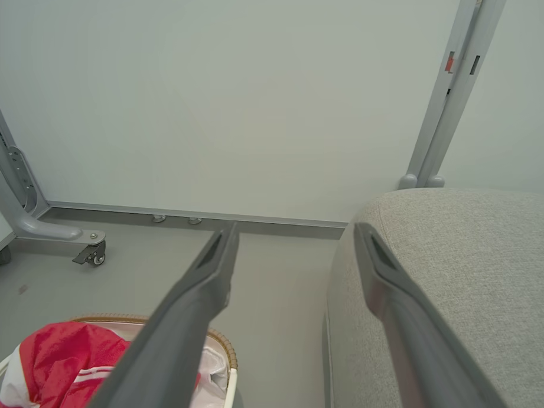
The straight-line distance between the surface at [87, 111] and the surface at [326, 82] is 53.0cm.
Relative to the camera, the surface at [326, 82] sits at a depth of 58.3cm.
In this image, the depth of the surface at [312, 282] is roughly 69.1cm.
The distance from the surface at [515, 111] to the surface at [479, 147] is 9.5cm.
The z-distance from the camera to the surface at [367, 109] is 60.6cm.
